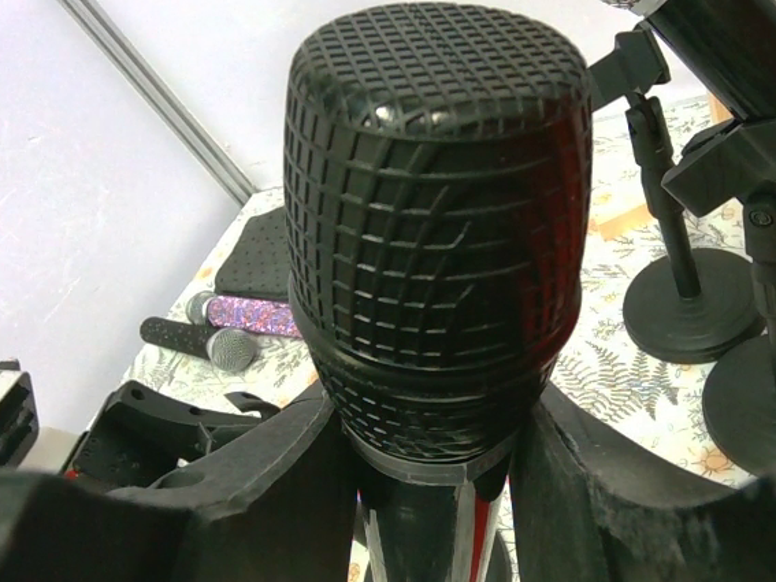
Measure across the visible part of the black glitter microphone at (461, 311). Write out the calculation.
True span ≈ 4.2 cm
Endpoints: (293, 311), (578, 311)
Apparent span = 578 − 293 = 285 px
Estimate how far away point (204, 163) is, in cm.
100.4
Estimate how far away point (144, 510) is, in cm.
4.3
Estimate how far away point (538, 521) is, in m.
0.092
